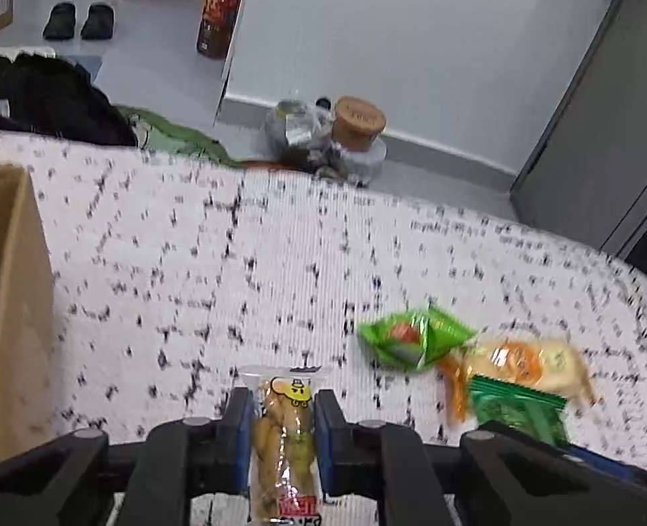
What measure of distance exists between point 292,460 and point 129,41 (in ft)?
5.948

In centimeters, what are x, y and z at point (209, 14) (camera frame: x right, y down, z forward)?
(-36.2, -83.2, 147.3)

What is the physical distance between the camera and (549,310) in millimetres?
360

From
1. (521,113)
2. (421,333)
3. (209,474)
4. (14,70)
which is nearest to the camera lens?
(209,474)

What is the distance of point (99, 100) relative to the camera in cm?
101.2

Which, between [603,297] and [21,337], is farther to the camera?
[603,297]

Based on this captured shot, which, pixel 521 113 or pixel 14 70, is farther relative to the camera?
pixel 521 113

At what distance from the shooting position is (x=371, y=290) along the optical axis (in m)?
0.325

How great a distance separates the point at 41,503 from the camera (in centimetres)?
6.0

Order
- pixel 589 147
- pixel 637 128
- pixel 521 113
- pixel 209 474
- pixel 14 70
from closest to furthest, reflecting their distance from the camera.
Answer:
pixel 209 474
pixel 14 70
pixel 637 128
pixel 589 147
pixel 521 113

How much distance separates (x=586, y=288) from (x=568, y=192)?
993mm

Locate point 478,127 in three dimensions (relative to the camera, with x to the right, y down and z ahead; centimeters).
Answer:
(46.2, -40.1, 138.5)

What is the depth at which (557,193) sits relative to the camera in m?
1.296

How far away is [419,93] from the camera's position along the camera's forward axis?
1.314m

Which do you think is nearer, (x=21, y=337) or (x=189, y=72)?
(x=21, y=337)

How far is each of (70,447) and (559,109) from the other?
5.024ft

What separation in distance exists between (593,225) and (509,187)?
42.3 cm

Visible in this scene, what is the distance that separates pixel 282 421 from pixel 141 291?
0.181 meters

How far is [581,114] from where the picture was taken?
1220 mm

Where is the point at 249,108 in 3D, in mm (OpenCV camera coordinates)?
(-198, -428, 1312)

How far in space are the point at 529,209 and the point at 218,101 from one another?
0.988m

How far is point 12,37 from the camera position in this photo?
1.415 metres

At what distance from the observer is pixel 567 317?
36.0 cm
